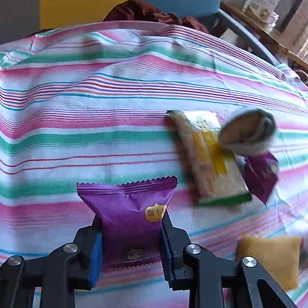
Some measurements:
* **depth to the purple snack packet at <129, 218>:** 93 mm
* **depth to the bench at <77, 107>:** 174 mm
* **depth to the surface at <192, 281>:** 65 mm
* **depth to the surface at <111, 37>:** 238 mm
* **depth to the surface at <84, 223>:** 126 mm
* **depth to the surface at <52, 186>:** 132 mm
